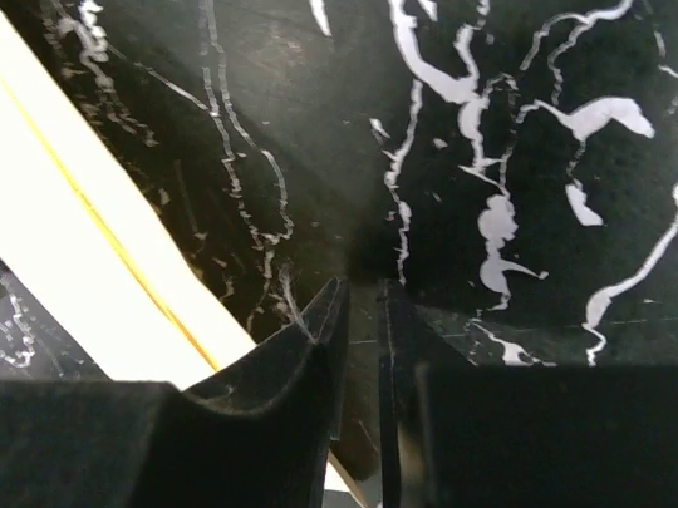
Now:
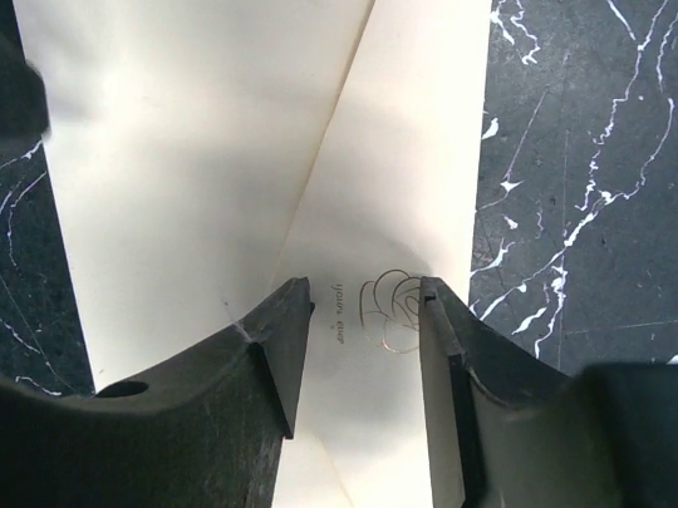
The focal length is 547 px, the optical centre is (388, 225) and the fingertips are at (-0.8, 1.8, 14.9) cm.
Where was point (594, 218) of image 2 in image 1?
[274, 255]
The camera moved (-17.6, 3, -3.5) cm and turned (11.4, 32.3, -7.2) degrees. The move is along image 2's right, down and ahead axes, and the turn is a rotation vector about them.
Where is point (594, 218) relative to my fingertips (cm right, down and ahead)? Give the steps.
Match in image 1: (274, 255)
Lens distortion: small
With the camera's turn undone = (274, 255) rotated by (-11.4, -32.3, 7.2) degrees = (-169, 357)
Parallax in x = -169 - 594 = -763 px
Pixels from centre = -169 - 388 = -557 px
Depth = (focal length × move right - pixels from centre × move ahead) / parallax = (547 × (-17.6) - (-557) × (-3.5)) / (-763) = (-9627.2 - 1949.5) / (-763) = -11576.7 / (-763) = 15.2 cm
Right of the camera = (x - centre x) × depth / focal length = (594 - 388) × 15.2 / 547 = 5.7 cm
Down from the camera = (y - centre y) × depth / focal length = (218 - 225) × 15.2 / 547 = -0.2 cm
Offset = (right, down, depth) - fingertips = (5.7, -0.2, 15.2) - (-0.8, 1.8, 14.9) = (6.5, -2.0, 0.3) cm
Is that point where the fingertips would close? no
